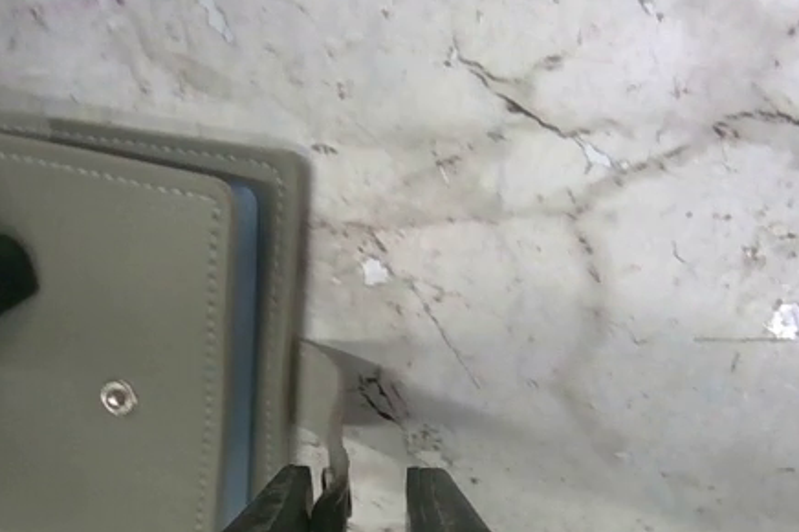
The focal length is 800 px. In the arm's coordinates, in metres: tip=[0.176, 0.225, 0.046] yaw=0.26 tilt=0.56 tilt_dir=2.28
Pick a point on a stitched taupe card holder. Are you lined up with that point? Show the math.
Stitched taupe card holder: at (136, 375)
Going straight down, the gripper lands at: (407, 410)
Offset right in the image ≈ -0.061 m
Offset up in the image ≈ 0.007 m
Image right, in the arm's axes = (cos(yaw), sin(yaw)) = (cos(0.26), sin(0.26)) = (0.966, 0.257)
Image up, in the arm's axes = (-sin(yaw), cos(yaw)) = (-0.257, 0.966)
Move = offset right × image right + offset up × image up = -0.061 × (0.966, 0.257) + 0.007 × (-0.257, 0.966) = (-0.061, -0.009) m
New position = tip + move = (0.176, 0.225) + (-0.061, -0.009) = (0.115, 0.216) m
Length of the move = √((-0.061)² + (-0.009)²) = 0.062 m
Lined up (within 0.02 m)? 0.062 ≥ 0.02, so no
